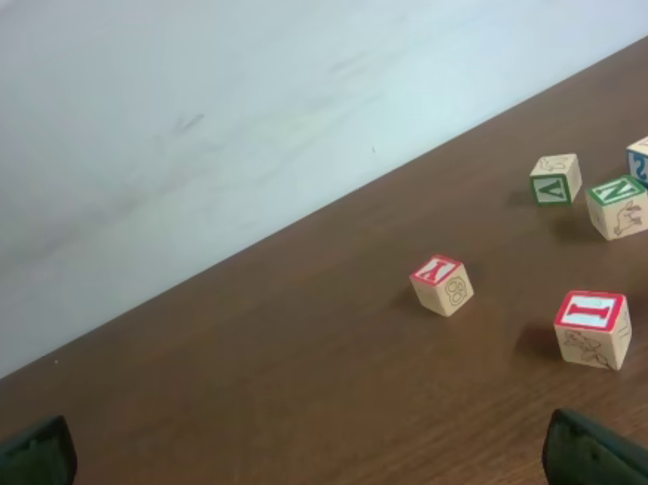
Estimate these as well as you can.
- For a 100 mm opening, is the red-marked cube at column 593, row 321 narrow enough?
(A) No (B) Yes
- (B) Yes
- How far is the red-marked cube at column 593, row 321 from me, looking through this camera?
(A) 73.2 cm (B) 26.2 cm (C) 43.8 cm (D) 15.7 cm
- (B) 26.2 cm
